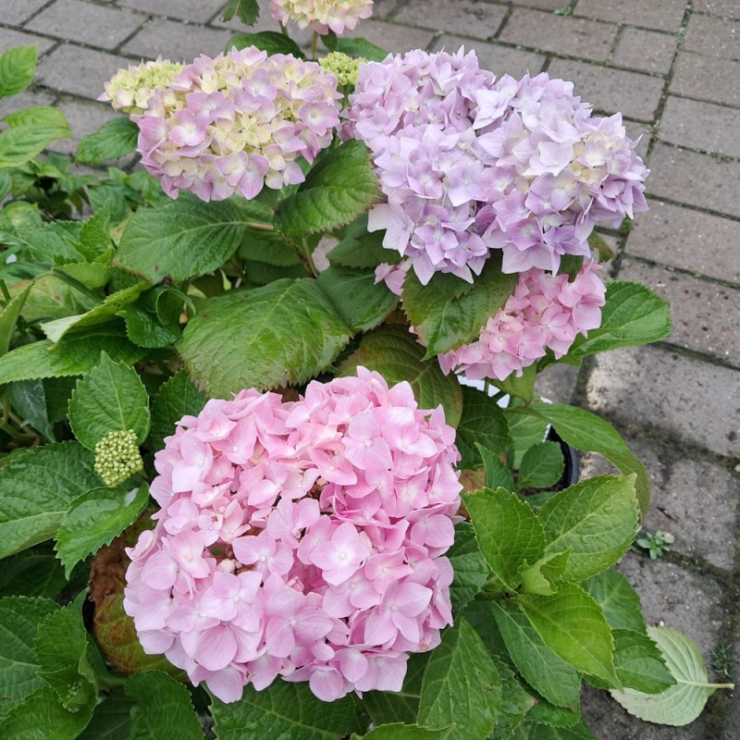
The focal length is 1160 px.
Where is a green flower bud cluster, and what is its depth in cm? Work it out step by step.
Position in the image: (117, 457)
Edge pixels: (107, 486), (129, 429)
Size in the image = √((129 − 107)² + (486 − 429)²) = 61 px
True size ≈ 3.3 cm
Distance from the camera = focal length × true size ÷ size in the image = 1160 × 3.3 ÷ 61 = 62.8 cm
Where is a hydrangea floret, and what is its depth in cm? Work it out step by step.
Position in the image: (299, 539)
Edge pixels: (146, 650), (451, 428)
Size in the image = √((451 − 146)² + (650 − 428)²) = 377 px
True size ≈ 18.0 cm
Distance from the camera = focal length × true size ÷ size in the image = 1160 × 18.0 ÷ 377 = 55.4 cm
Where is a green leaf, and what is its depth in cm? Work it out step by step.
Position in the image: (262, 337)
Edge pixels: (184, 357), (341, 320)
Size in the image = √((341 − 184)² + (357 − 320)²) = 161 px
True size ≈ 9.3 cm
Distance from the camera = focal length × true size ÷ size in the image = 1160 × 9.3 ÷ 161 = 67.0 cm
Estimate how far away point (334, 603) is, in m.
0.54
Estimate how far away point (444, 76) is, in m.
0.66
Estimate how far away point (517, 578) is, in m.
0.60
